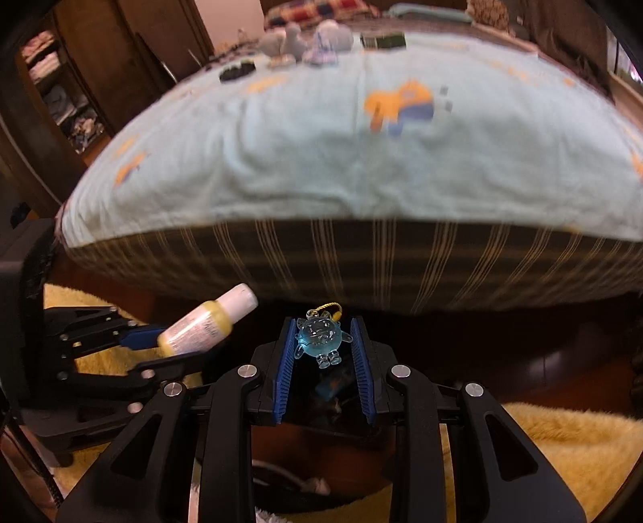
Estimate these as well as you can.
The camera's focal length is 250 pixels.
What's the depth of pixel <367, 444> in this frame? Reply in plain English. It's 416 mm away.
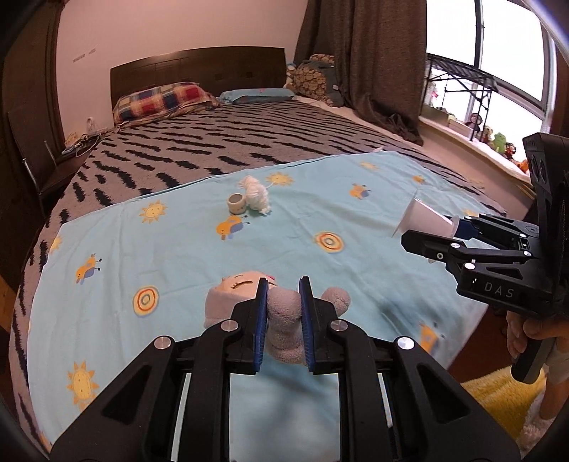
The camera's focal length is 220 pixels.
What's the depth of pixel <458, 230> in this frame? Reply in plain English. It's 155 mm away.
